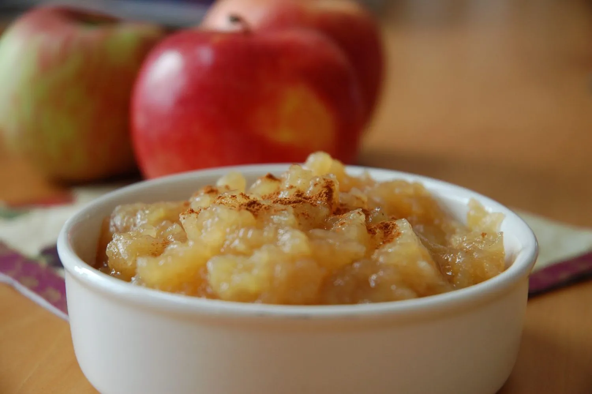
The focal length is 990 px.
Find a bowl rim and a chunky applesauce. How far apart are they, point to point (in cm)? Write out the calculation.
Bowl rim: at (291, 312), depth ≈ 21.3 cm
Chunky applesauce: at (302, 241), depth ≈ 23.2 cm
Offset in the image plane ≈ 1.5 cm
Depth offset = 23.2 - 21.3 = 1.9 cm
Straight-line distance = √(offset in the image plane² + depth offset²) = √(1.5² + 1.9²) = 2.4 cm
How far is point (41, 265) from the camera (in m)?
0.32
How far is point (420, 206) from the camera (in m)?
0.28
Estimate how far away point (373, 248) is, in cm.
24.6
